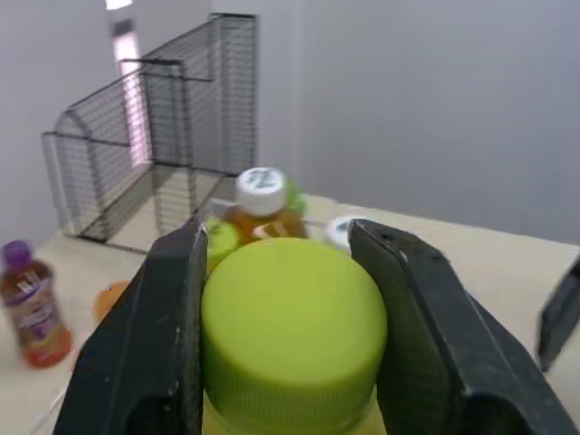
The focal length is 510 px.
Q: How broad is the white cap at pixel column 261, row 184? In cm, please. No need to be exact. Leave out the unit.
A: 3
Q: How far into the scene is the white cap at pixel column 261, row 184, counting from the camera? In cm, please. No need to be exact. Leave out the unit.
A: 31
